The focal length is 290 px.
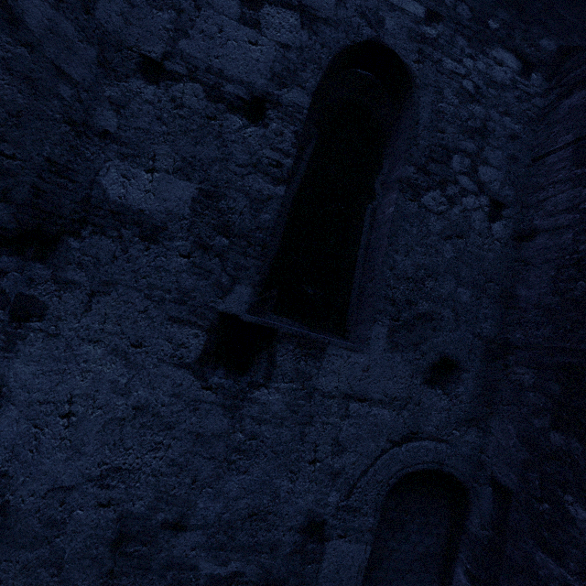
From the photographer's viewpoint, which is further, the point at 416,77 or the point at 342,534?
the point at 416,77

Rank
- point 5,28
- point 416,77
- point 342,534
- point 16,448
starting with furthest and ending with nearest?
point 416,77
point 342,534
point 16,448
point 5,28

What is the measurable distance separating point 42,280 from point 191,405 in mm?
1313

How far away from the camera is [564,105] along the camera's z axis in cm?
271

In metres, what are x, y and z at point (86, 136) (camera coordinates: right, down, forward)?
(-1.44, -1.09, 2.05)

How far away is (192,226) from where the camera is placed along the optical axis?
2182mm

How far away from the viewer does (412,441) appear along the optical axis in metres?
2.51

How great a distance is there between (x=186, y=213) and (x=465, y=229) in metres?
2.44

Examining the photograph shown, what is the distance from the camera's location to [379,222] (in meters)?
2.76

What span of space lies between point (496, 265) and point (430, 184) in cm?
99

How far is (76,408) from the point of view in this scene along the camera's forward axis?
6.49 feet

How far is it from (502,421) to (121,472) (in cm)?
303

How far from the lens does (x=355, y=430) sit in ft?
7.88

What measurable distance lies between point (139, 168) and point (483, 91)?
3.18 metres

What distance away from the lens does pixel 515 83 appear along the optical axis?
9.46 ft

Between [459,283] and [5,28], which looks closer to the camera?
[5,28]

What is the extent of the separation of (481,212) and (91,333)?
3.39 meters

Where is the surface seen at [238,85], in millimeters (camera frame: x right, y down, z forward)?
(-426, -1622, 2291)

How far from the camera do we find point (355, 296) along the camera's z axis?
280 cm

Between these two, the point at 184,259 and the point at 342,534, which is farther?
the point at 342,534

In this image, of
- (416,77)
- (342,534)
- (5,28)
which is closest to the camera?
(5,28)

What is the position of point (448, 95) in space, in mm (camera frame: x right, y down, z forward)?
(1435, -1824, 2709)

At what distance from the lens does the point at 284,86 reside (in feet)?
7.78
